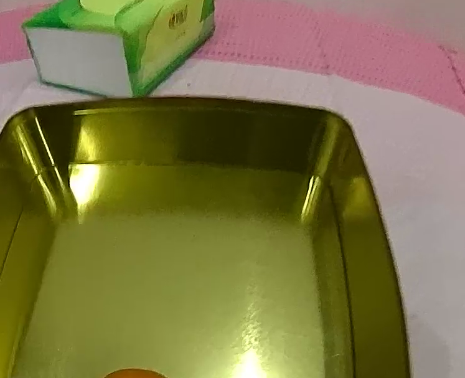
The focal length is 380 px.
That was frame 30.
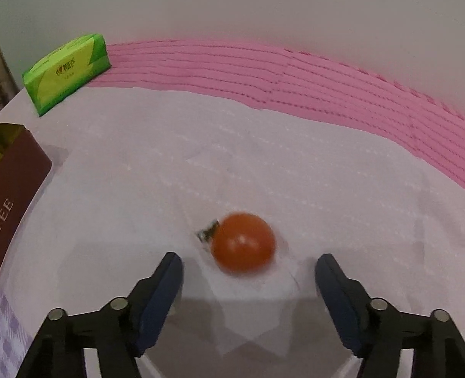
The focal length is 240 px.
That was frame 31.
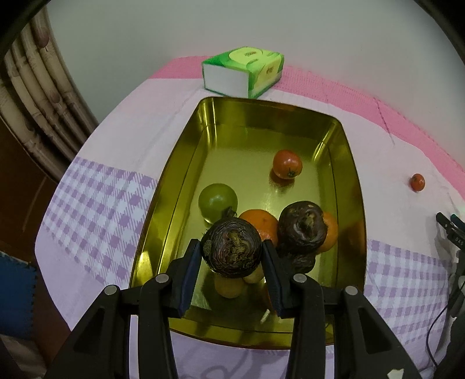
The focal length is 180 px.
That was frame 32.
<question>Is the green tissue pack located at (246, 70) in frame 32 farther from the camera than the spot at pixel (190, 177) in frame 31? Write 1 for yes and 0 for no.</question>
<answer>1</answer>
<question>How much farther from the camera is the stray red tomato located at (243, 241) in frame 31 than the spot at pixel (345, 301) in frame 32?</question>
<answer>49mm</answer>
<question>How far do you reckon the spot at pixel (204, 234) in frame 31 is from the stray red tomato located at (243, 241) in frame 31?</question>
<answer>22mm</answer>
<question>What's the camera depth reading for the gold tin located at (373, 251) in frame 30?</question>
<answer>150mm</answer>
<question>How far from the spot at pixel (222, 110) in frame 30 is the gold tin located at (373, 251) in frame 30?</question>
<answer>97mm</answer>
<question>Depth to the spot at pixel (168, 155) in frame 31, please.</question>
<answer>172mm</answer>
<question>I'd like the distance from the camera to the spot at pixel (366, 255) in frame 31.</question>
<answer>118mm</answer>
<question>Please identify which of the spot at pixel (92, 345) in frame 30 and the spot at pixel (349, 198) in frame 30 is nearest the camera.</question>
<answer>The spot at pixel (92, 345) in frame 30</answer>
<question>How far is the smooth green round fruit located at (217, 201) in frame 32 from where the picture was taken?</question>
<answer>147mm</answer>
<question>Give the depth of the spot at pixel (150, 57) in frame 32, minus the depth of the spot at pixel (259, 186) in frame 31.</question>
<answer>248mm</answer>
